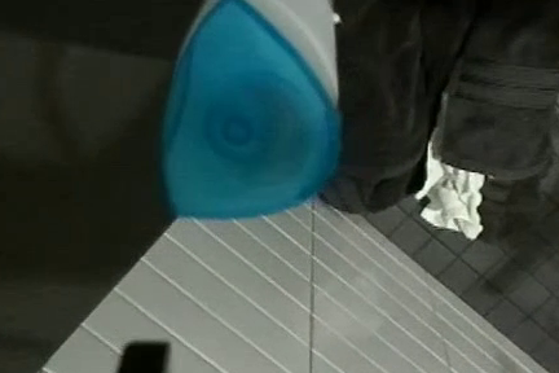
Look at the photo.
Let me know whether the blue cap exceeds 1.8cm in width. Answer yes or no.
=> yes
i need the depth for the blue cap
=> The image puts the blue cap at a depth of 20.2cm.
